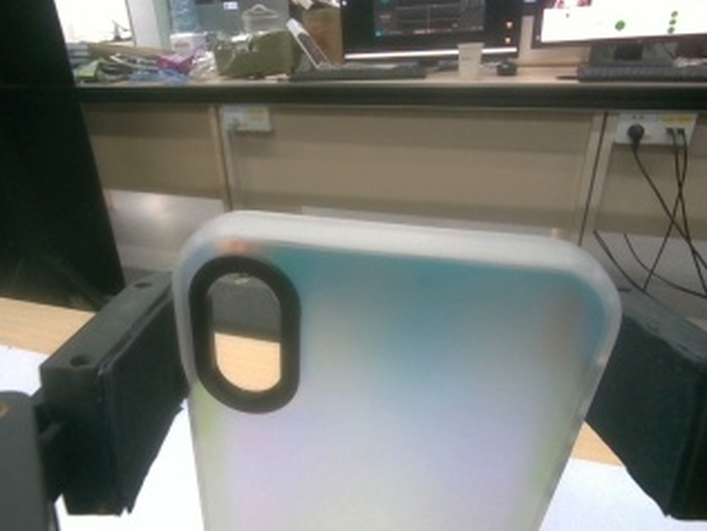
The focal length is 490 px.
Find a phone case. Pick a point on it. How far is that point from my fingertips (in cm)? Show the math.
Where the fingertips would meet: pixel (367, 291), depth ≈ 11.2 cm
Phone case: pixel (448, 325), depth ≈ 7.6 cm
Forward = object depth − fingertip depth = 7.6 − 11.2 = -3.6 cm
Right of the fingertips ≈ 1.0 cm
Down from the fingertips ≈ 0.3 cm
Distance = √(forward² + right² + down²) = √((-3.6)² + 1.0² + 0.3²) = 3.7 cm
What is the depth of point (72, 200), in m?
1.41
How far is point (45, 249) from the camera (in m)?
1.48
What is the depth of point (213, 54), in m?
1.69
